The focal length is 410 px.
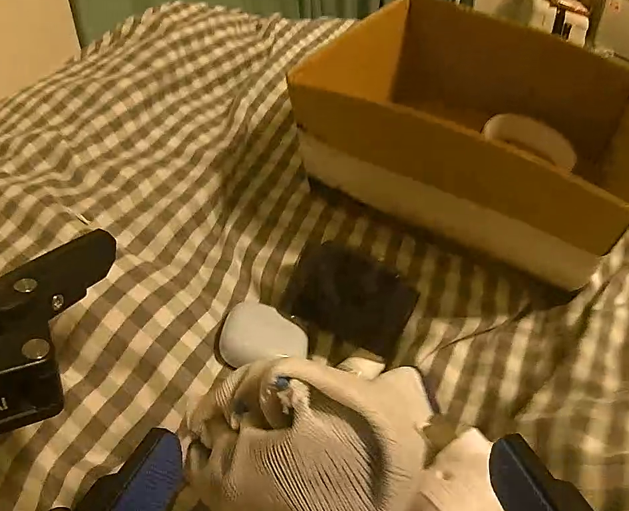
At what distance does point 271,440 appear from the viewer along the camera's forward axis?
96mm

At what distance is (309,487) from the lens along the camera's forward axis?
0.09 m

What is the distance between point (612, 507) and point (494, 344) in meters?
0.14

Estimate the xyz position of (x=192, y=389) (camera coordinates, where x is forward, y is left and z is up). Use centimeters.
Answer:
(19.3, 6.3, -6.6)

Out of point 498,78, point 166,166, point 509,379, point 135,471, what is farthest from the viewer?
point 498,78

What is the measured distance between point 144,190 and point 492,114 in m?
0.32

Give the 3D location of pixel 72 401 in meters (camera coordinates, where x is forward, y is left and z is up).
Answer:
(0.170, 0.122, -0.067)

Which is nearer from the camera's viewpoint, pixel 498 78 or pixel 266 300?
pixel 266 300

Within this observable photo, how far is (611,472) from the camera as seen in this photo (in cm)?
10.7

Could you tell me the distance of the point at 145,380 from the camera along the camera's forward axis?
0.19m

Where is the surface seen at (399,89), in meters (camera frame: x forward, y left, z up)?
(0.379, -0.080, 0.167)

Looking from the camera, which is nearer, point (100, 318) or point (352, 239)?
point (100, 318)

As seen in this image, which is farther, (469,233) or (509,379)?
(469,233)

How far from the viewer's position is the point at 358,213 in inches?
12.36

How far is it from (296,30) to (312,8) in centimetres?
185.1

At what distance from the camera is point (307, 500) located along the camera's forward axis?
0.294 feet

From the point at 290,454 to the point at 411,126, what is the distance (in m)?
0.18

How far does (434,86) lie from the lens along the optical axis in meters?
0.38

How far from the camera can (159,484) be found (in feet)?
0.28

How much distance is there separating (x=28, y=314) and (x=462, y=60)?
383mm

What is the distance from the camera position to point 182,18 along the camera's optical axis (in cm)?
39.6

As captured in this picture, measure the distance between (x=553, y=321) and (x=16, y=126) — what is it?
41.7cm

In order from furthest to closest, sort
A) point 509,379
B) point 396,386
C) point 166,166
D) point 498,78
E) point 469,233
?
point 498,78, point 166,166, point 469,233, point 509,379, point 396,386
